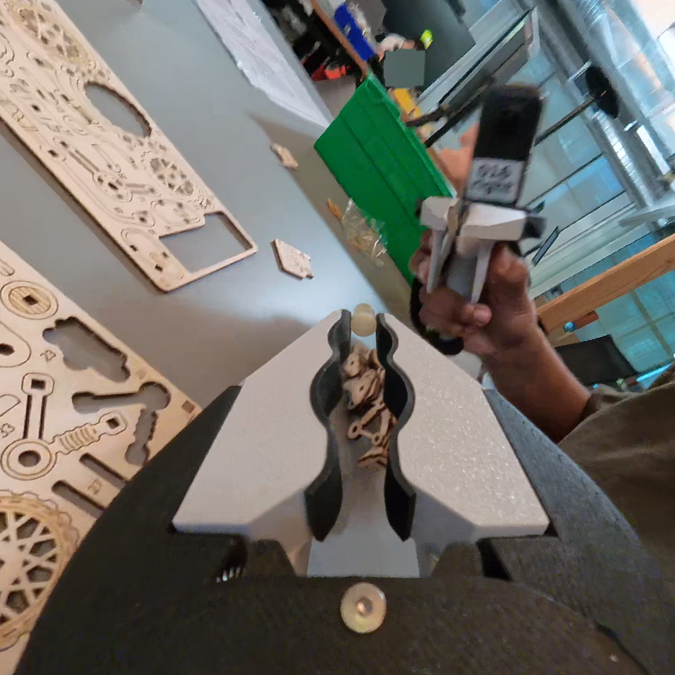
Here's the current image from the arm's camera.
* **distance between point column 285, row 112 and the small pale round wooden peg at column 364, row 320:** 43 cm
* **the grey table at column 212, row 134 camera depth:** 29 cm
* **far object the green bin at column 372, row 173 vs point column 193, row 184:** the green bin at column 372, row 173
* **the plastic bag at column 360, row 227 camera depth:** 42 cm
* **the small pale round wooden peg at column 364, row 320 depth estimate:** 14 cm
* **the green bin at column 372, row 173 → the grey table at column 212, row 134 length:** 23 cm
